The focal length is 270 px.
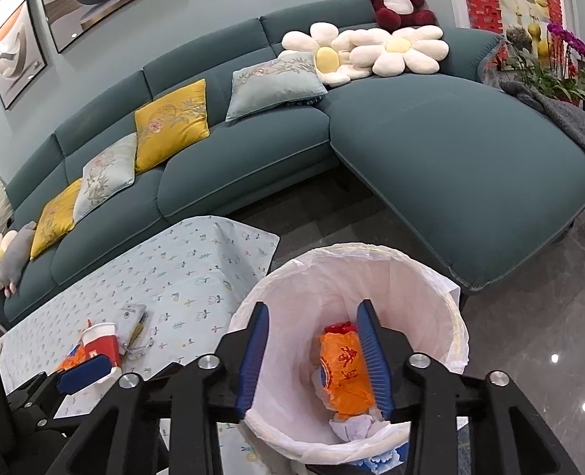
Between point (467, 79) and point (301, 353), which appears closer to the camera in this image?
point (301, 353)

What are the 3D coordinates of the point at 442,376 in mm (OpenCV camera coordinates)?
(44, 42, 66)

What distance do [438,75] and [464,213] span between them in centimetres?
94.0

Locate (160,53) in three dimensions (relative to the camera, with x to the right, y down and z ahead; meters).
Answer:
(-0.794, -1.070, 1.208)

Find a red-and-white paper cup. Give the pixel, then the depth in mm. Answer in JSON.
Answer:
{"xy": [101, 340], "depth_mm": 315}

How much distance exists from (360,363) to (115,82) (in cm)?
182.5

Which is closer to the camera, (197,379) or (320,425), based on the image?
(197,379)

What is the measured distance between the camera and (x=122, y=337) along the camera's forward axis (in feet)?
1.168

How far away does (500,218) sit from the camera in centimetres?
38.6

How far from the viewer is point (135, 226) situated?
923 mm

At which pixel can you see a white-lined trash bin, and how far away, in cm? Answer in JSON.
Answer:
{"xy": [422, 280], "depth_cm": 27.8}

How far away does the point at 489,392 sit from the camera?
0.056 metres

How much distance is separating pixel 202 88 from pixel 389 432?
4.707 ft

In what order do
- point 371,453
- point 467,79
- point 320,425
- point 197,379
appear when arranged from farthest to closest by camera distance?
1. point 467,79
2. point 320,425
3. point 371,453
4. point 197,379

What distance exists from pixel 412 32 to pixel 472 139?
3.403ft

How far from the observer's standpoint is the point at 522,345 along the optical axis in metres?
0.507

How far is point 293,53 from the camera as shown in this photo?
112.1cm

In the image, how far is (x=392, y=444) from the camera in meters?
0.164

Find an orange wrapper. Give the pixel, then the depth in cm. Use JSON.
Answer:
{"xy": [346, 379], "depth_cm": 34.2}

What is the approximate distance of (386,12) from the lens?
114.7 cm
